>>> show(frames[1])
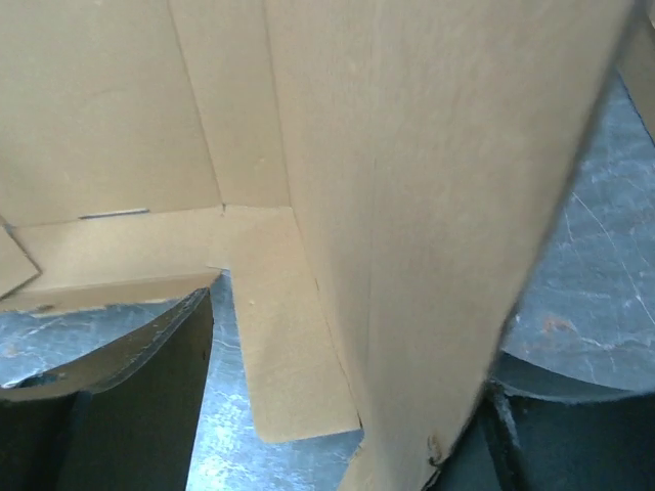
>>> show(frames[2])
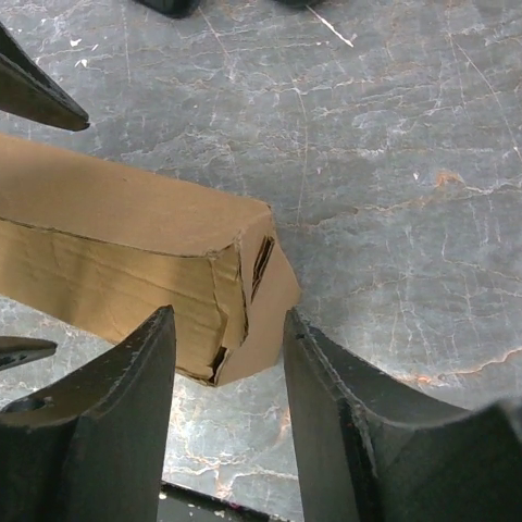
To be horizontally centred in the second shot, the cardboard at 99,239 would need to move right.
